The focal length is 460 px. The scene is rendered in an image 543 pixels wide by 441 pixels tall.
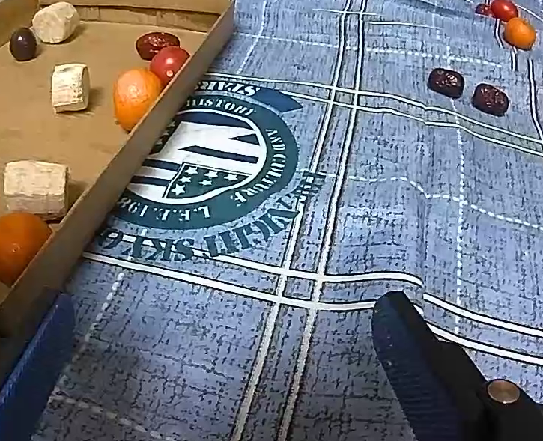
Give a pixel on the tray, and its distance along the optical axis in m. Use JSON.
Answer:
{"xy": [108, 170], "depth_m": 0.192}

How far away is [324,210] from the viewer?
0.222 metres

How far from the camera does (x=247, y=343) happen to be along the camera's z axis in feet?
0.575

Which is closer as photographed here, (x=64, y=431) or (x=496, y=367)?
(x=64, y=431)

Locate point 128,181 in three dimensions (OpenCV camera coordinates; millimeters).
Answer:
(-71, -19, 222)

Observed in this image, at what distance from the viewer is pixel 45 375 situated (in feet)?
0.276

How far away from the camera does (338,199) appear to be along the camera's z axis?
226 millimetres

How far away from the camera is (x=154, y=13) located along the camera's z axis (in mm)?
350

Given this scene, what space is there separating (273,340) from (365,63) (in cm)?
23.6

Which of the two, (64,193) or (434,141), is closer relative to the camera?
(64,193)

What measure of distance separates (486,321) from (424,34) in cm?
26.8

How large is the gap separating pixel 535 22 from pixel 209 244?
44.9 cm

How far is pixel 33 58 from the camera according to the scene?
12.05 inches

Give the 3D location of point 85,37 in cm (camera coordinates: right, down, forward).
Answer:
(-15.3, -15.0, 33.6)

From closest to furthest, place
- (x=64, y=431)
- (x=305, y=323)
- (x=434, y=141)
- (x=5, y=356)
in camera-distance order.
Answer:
1. (x=5, y=356)
2. (x=64, y=431)
3. (x=305, y=323)
4. (x=434, y=141)

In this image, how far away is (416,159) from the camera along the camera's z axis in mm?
256

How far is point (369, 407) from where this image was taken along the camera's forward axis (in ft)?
0.504

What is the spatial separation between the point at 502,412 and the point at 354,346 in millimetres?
101
